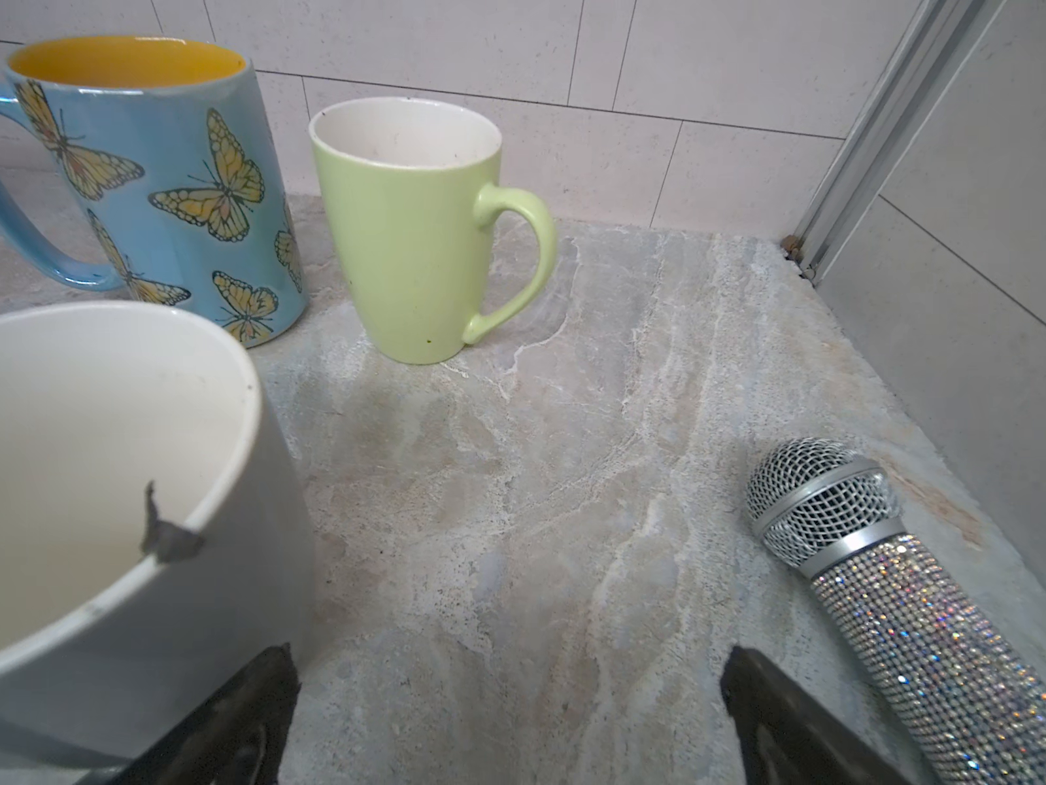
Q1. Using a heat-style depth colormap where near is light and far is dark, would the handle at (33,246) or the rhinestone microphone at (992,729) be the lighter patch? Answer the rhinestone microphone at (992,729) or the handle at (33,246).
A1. the rhinestone microphone

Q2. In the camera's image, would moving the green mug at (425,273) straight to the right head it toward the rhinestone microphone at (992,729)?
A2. yes

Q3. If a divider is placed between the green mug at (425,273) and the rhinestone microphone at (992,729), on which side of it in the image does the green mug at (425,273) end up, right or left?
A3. left

